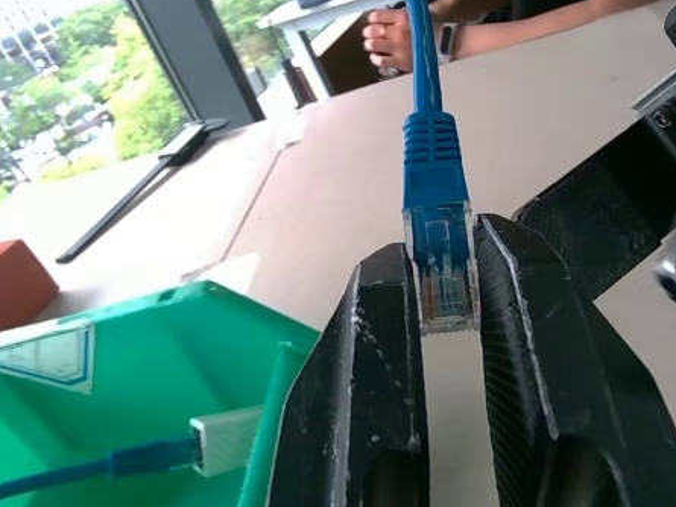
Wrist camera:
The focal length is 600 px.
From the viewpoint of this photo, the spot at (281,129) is 62 cm away.
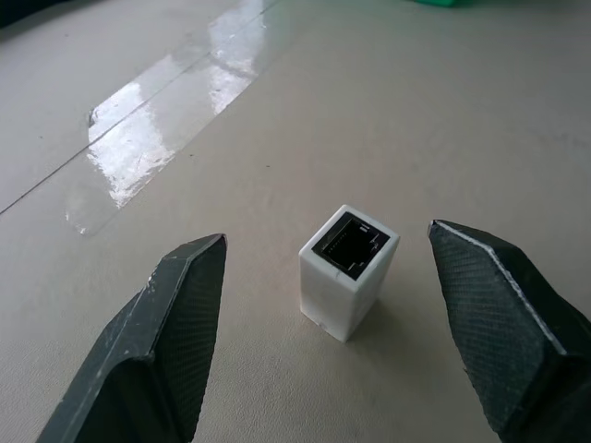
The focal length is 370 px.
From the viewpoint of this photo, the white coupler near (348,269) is 9 cm away.
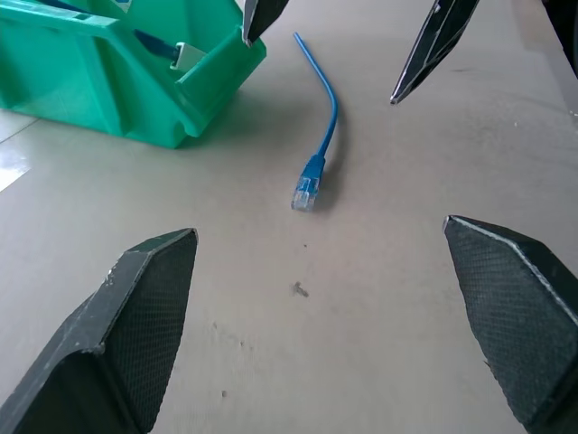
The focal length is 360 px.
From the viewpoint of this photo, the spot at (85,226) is 18 cm away.
